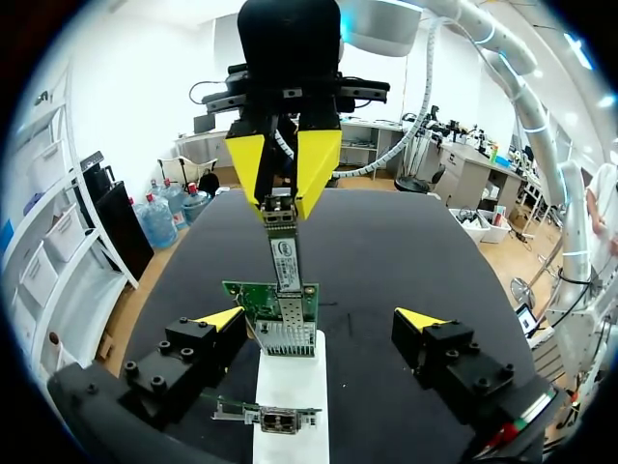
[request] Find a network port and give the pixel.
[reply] (x=292, y=309)
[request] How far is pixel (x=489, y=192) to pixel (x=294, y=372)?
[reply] 234.1 cm
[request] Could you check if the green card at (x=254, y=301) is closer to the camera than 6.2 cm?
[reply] no
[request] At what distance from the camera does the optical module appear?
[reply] 10.3 cm
